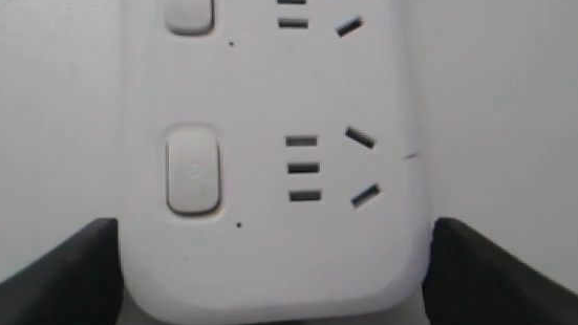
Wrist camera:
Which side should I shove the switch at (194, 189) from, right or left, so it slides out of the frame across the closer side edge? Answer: Right
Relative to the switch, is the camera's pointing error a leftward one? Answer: No
